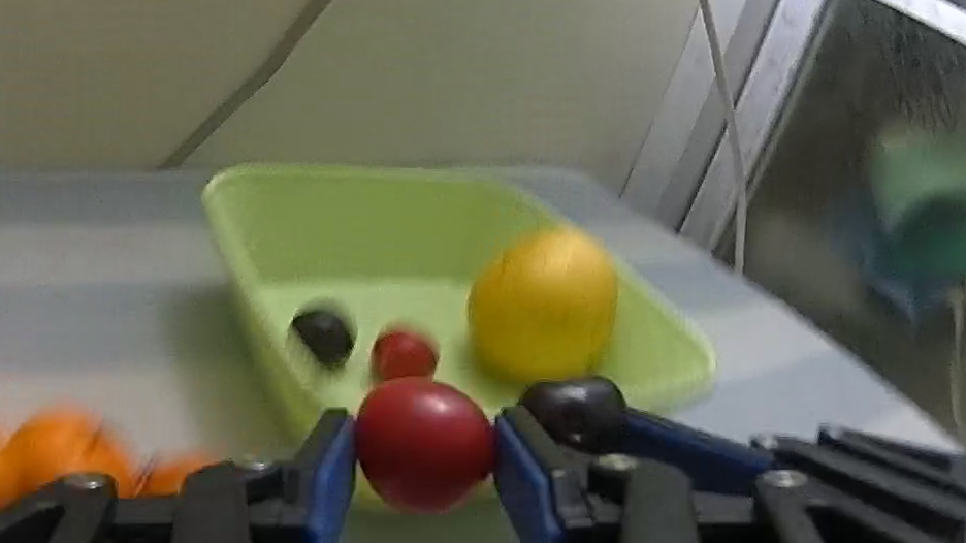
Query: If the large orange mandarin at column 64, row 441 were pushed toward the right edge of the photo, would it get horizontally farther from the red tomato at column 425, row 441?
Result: no
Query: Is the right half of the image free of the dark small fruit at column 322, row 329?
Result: yes
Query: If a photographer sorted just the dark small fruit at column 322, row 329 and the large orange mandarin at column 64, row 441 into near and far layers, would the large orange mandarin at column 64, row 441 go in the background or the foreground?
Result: the foreground
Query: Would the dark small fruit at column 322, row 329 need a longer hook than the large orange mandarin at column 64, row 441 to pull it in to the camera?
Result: yes
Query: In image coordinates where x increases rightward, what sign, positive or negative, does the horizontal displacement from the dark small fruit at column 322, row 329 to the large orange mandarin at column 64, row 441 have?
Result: negative
